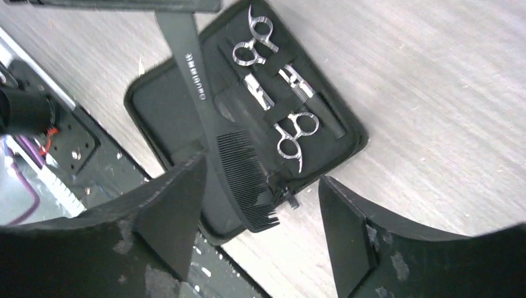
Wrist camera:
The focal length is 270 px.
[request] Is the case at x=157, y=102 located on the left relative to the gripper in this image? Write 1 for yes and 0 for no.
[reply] 1
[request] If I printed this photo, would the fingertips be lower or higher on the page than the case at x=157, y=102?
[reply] lower
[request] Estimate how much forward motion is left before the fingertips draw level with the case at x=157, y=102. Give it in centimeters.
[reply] 18 cm
